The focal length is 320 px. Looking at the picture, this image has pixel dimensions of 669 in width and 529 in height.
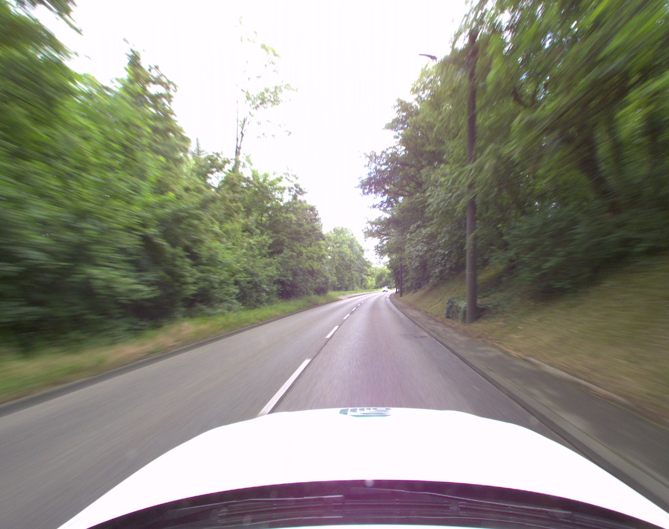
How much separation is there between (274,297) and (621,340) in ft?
57.7

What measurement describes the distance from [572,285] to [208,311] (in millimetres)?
11850

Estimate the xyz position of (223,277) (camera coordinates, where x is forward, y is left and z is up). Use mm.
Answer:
(13930, 4647, -603)

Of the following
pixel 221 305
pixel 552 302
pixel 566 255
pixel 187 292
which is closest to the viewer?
pixel 566 255

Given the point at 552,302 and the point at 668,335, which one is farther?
the point at 552,302

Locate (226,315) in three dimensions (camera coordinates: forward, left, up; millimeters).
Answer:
(12875, 4210, -2034)

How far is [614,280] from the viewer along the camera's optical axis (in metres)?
6.48

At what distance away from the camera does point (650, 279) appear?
5572 mm

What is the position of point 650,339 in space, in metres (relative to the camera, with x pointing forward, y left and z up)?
(4.48, -4.98, -1.16)

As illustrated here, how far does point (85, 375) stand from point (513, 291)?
1160 centimetres

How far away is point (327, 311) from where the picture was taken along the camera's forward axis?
68.8 feet

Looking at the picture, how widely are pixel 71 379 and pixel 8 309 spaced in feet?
5.55

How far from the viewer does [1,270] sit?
217 inches

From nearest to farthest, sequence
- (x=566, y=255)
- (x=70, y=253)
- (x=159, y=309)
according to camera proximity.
(x=70, y=253) < (x=566, y=255) < (x=159, y=309)

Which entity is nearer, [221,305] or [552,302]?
[552,302]

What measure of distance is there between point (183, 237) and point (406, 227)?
20300mm

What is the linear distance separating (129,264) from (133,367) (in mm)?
2795

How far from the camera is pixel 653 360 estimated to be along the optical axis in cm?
404

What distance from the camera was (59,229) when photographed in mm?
7191

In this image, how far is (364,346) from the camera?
8259 mm

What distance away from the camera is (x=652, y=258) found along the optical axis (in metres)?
6.27

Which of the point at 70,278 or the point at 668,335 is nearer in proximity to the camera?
the point at 668,335

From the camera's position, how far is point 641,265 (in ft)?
20.8
